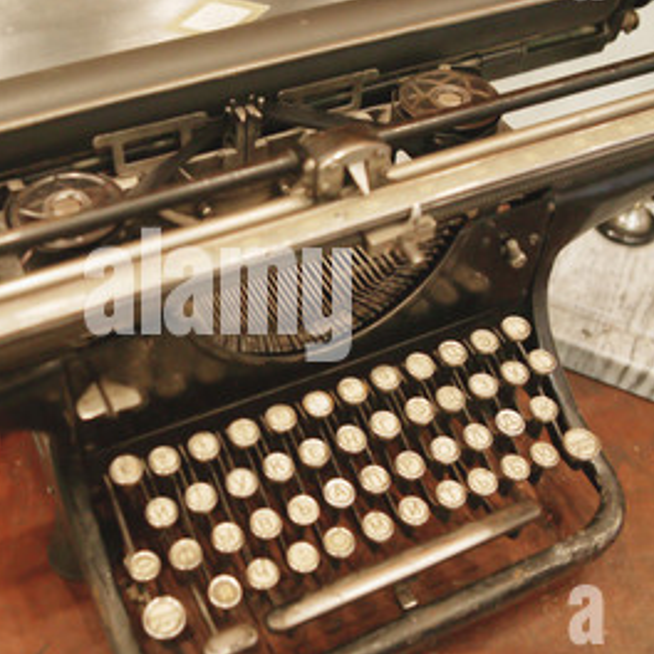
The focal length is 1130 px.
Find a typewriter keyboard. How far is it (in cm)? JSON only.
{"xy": [345, 504], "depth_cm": 59.1}
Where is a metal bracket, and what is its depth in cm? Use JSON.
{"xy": [144, 135], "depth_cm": 57.3}
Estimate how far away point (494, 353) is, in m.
0.646
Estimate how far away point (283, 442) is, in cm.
61.2
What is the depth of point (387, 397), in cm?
63.1
